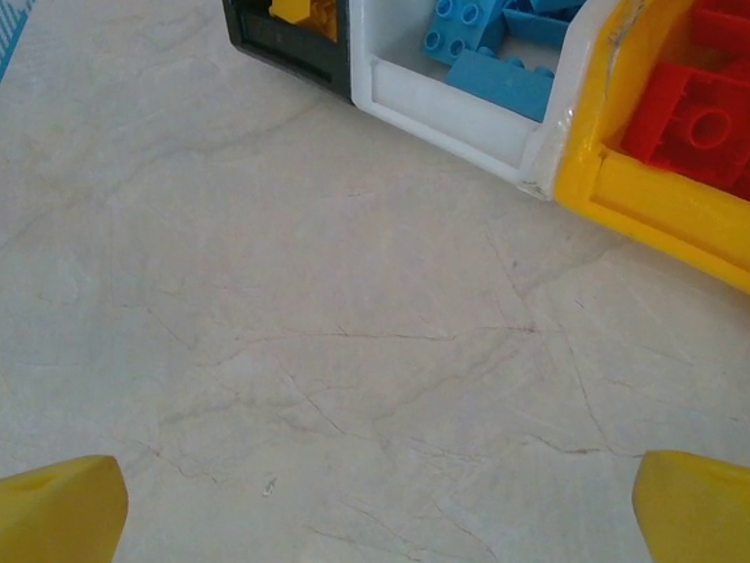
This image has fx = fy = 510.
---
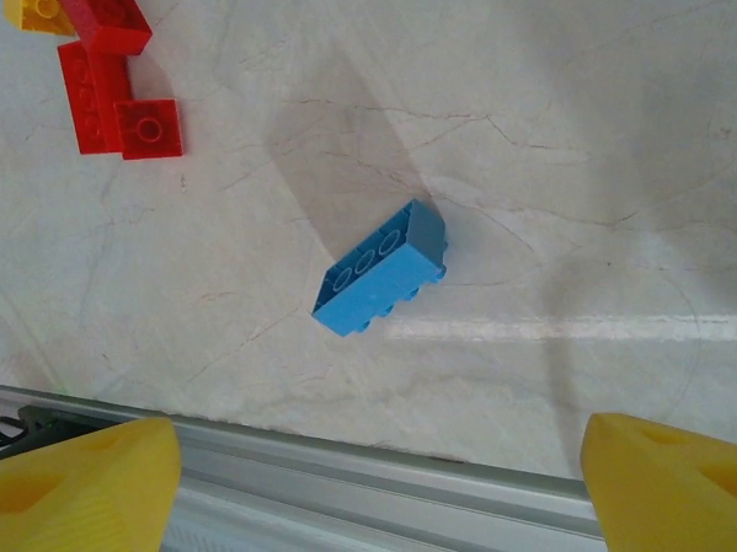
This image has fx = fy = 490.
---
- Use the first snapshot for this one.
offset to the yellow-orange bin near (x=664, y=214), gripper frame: 4 inches right, 1 inch up, 4 inches forward
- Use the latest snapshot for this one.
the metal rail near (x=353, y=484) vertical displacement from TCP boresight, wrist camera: 7 inches down
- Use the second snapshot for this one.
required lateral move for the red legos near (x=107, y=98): left
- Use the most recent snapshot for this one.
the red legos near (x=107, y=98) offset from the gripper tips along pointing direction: 9 inches
